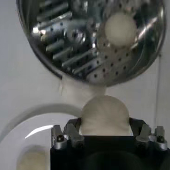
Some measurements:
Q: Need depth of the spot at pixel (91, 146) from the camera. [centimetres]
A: 14.9 cm.
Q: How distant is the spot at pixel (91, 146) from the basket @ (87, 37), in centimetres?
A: 26.3 cm.
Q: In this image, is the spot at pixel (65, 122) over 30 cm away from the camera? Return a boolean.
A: True
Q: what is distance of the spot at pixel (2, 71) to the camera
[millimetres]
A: 451 mm.
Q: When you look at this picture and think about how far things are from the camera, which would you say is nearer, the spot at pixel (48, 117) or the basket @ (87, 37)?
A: The basket @ (87, 37).
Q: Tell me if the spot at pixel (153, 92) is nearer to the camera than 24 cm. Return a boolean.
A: False
